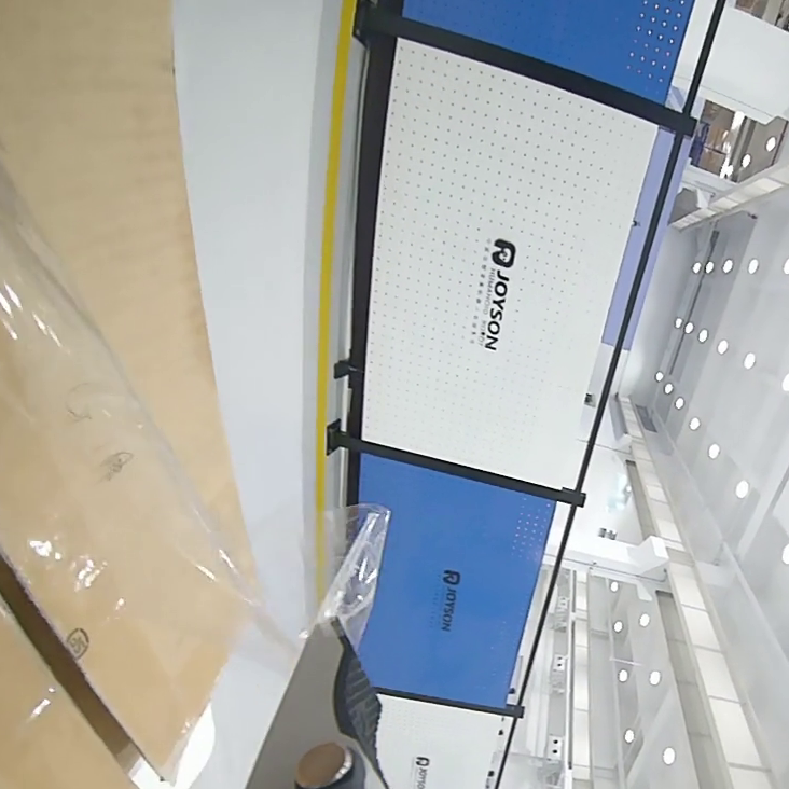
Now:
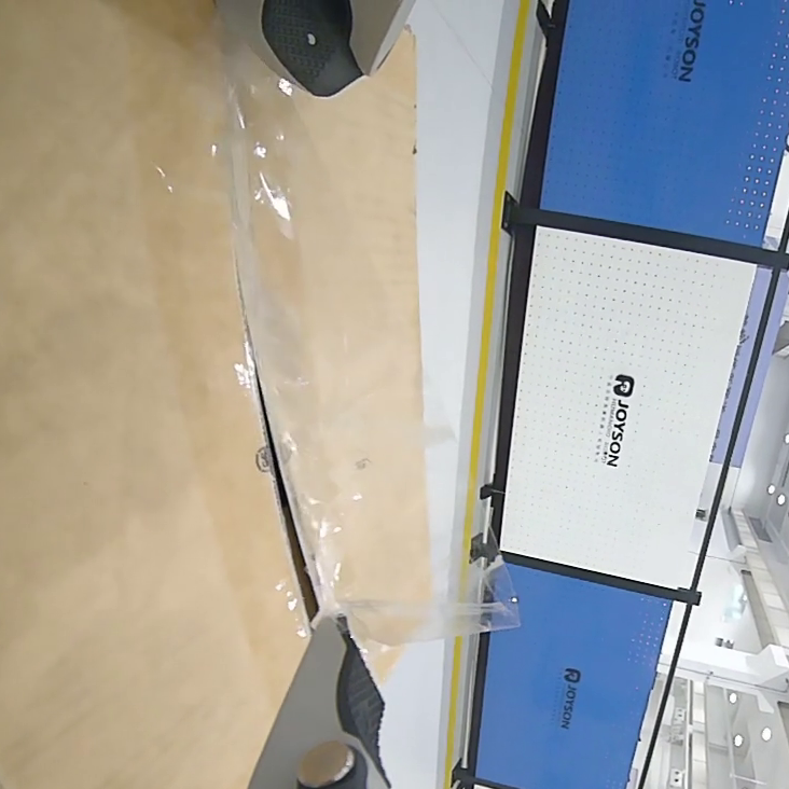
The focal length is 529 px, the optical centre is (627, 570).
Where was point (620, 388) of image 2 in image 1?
[499, 256]
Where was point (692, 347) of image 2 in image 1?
[583, 217]
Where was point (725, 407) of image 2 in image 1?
[619, 286]
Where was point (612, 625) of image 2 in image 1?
[493, 523]
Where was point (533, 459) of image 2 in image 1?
[396, 336]
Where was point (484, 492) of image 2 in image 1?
[339, 369]
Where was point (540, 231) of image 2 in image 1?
[402, 44]
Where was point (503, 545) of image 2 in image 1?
[366, 434]
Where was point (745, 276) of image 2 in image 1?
[645, 137]
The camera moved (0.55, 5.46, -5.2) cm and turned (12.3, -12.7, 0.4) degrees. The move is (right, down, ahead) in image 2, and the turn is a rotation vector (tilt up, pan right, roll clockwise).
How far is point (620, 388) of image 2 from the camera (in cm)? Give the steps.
Match in image 1: (499, 256)
Lens distortion: too large to triangulate
Depth ≈ 235.1 cm
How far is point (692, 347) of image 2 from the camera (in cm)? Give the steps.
Match in image 1: (583, 217)
Lens distortion: too large to triangulate
Depth ≈ 224.4 cm
